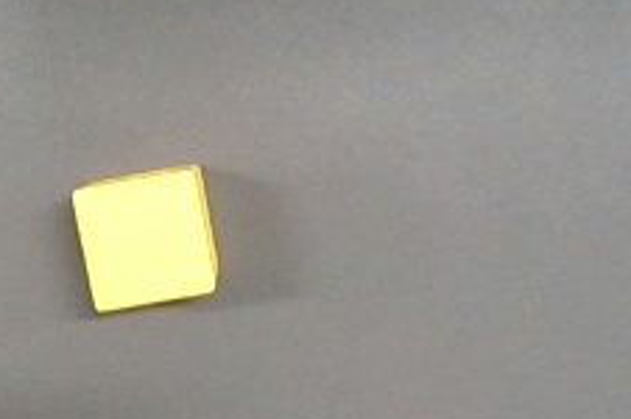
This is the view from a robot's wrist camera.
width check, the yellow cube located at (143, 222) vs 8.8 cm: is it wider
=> No.
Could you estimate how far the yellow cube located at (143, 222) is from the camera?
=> Approximately 430 mm.
